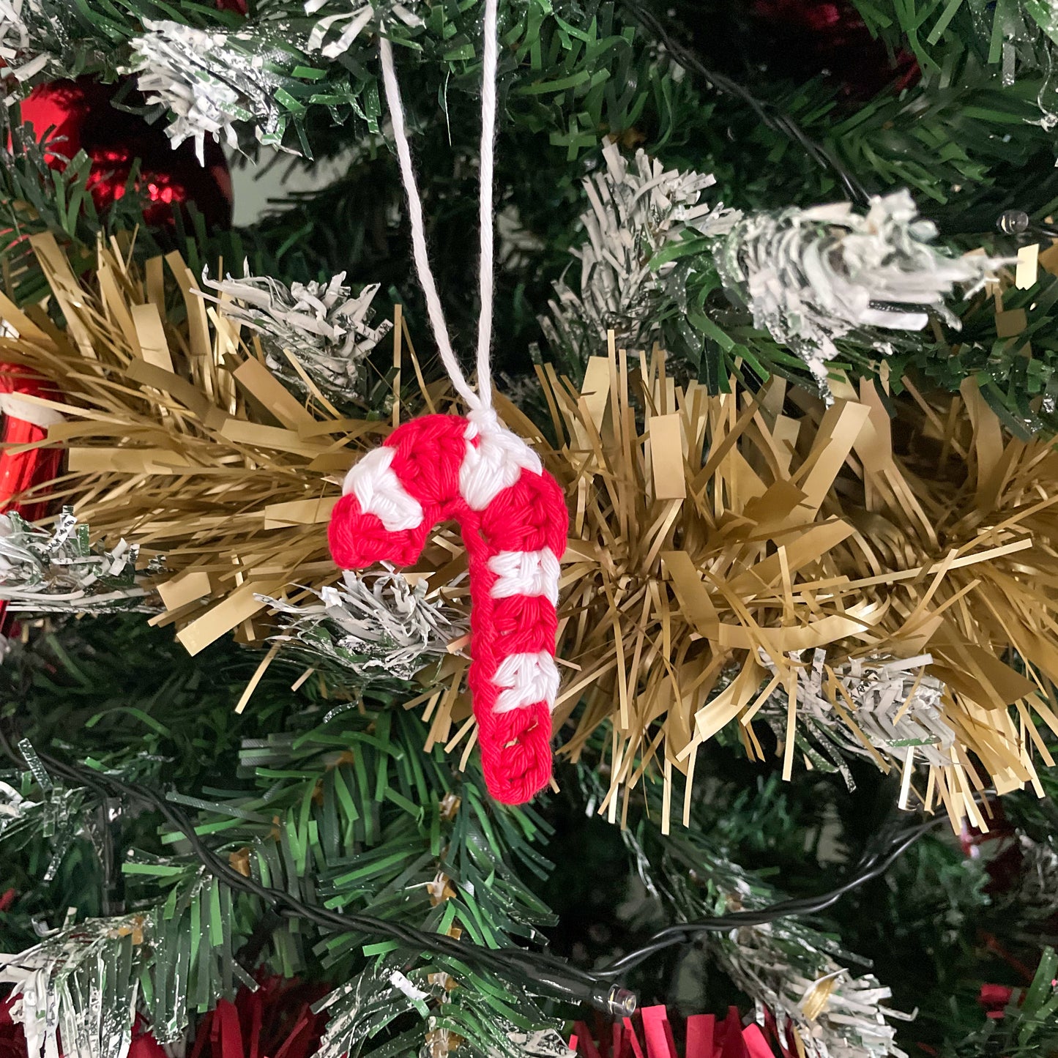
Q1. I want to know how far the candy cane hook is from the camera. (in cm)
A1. Approximately 23.0 centimeters.

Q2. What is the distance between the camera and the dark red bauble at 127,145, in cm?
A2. Approximately 32.1 centimeters.

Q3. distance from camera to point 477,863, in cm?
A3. Approximately 31.2 centimeters.

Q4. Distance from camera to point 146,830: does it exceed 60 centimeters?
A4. No.

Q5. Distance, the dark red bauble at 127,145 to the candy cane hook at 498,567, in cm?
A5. Approximately 16.6 centimeters.

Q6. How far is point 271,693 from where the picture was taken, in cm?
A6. Approximately 33.4 centimeters.

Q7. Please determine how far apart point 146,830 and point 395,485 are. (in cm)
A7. Approximately 16.4 centimeters.

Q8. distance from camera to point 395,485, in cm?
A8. Approximately 22.2 centimeters.

